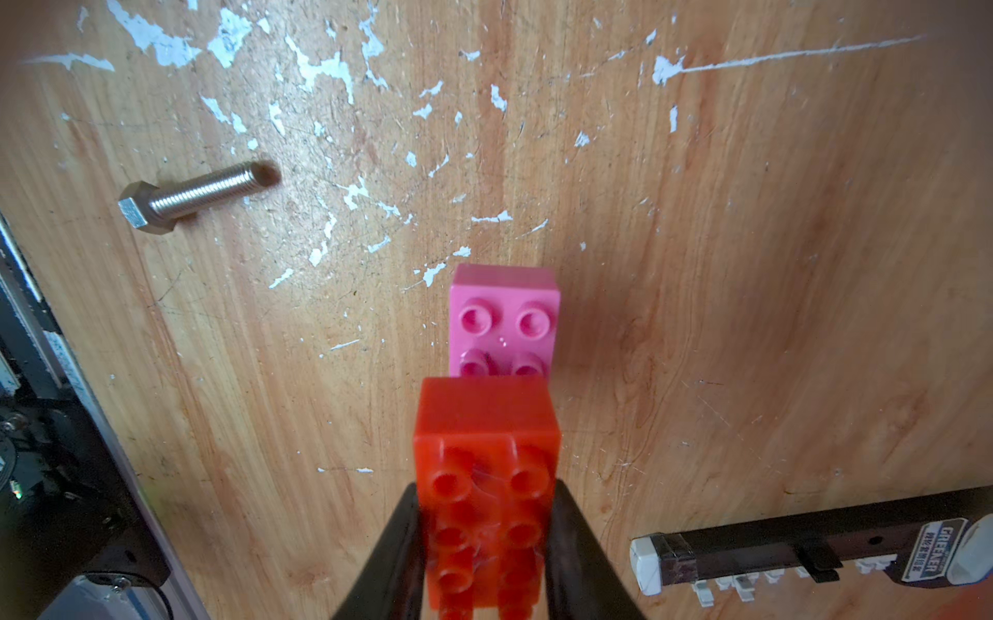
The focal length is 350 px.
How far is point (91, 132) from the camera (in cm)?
17.4
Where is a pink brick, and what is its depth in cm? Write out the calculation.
Pixel: (501, 300)
Edges: (449, 319), (557, 320)
Apparent span = √((557 - 449)² + (320 - 319)²) = 108 px
True span ≈ 2.9 cm
Depth = focal length × true span / apparent span = 350 × 2.9 / 108 = 9.4 cm
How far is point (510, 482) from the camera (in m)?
0.070
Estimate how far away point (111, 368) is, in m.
0.231
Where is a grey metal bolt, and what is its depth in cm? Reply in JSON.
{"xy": [153, 207], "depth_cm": 17.2}
